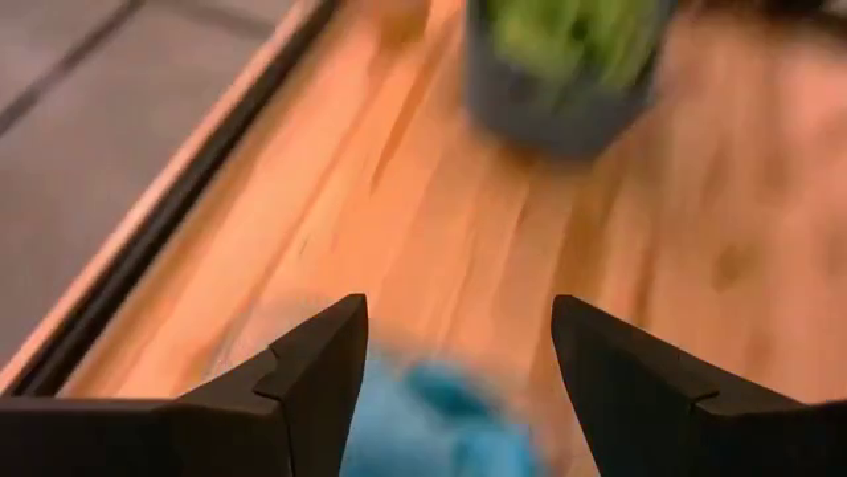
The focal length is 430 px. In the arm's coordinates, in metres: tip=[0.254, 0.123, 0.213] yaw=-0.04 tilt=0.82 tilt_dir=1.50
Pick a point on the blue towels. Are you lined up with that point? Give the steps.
Blue towels: pixel (437, 423)
Spot straight below the gripper: (432, 412)
Error right in the picture ≈ 0.000 m
Error up in the picture ≈ -0.014 m
Picture right, in the arm's axes = (cos(yaw), sin(yaw)) = (cos(-0.04), sin(-0.04)) = (0.999, -0.040)
Picture up, in the arm's axes = (-sin(yaw), cos(yaw)) = (0.040, 0.999)
Move = error right × picture right + error up × picture up = 0.000 × (0.999, -0.040) + (-0.014) × (0.040, 0.999) = (-0.001, -0.014) m
Target = tip + move = (0.254, 0.123) + (-0.001, -0.014) = (0.253, 0.109) m
Distance to move = √((-0.001)² + (-0.014)²) = 0.014 m
Lined up (within 0.02 m)? 0.014 < 0.02, so yes
